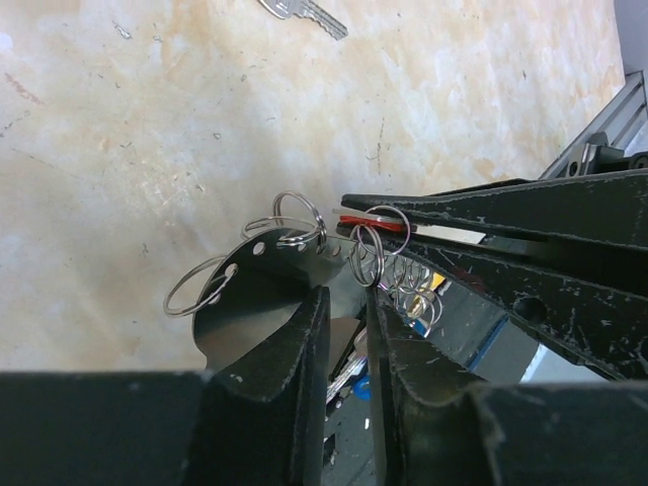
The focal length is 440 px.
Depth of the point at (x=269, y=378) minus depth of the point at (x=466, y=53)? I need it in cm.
-21.7 cm
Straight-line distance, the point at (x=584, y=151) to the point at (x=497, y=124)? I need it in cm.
17.0 cm
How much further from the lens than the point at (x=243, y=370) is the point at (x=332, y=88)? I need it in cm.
13.4 cm
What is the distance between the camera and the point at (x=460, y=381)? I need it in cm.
7.5 cm
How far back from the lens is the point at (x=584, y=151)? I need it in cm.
16.2 cm
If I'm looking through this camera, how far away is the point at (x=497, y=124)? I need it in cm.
32.1 cm
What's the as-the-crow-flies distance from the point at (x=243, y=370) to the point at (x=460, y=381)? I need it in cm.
3.9 cm
